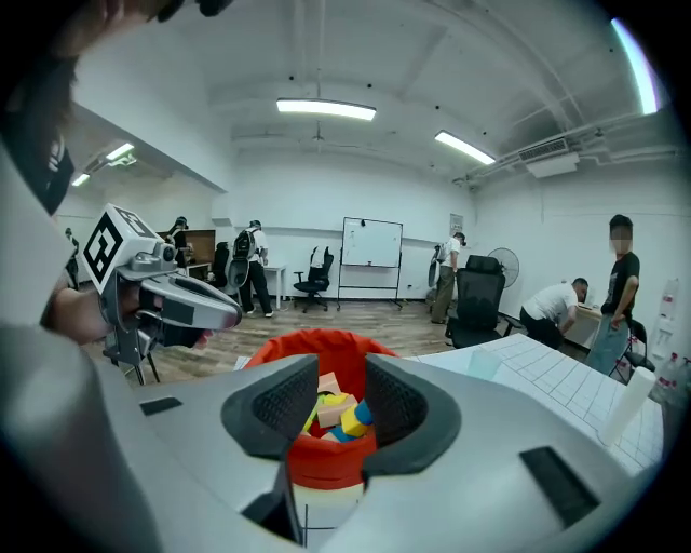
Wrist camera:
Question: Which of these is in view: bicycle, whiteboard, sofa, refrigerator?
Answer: Whiteboard

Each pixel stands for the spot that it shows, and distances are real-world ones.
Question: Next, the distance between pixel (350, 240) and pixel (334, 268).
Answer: It comes to 2 ft.

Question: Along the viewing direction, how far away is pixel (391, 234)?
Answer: It's 10 ft away.

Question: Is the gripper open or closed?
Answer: Open

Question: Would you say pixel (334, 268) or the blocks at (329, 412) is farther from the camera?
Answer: Pixel (334, 268) is further away.

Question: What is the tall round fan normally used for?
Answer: It is used to move air and cool people in a room.

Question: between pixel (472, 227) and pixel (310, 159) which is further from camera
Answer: Pixel (472, 227) is the farther one.

